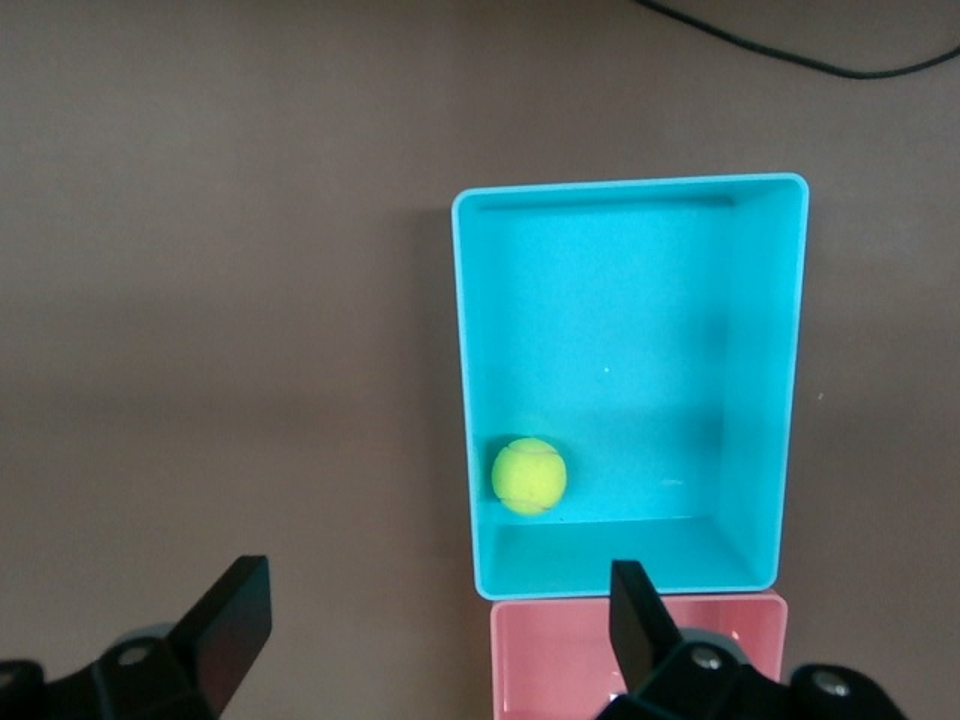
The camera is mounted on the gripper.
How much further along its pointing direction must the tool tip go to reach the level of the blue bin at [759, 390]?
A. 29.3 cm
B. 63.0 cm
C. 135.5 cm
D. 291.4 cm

A. 29.3 cm

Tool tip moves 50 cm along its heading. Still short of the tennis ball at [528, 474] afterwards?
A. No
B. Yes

A. No

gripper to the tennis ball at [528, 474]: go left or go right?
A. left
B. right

B. right

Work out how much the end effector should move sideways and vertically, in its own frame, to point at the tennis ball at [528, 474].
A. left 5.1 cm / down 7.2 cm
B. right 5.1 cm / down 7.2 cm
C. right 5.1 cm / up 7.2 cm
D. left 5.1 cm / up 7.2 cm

B. right 5.1 cm / down 7.2 cm

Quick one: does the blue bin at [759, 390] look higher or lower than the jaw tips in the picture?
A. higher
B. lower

A. higher

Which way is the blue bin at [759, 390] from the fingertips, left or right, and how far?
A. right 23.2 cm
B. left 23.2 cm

A. right 23.2 cm

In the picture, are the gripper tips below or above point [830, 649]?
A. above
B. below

A. above

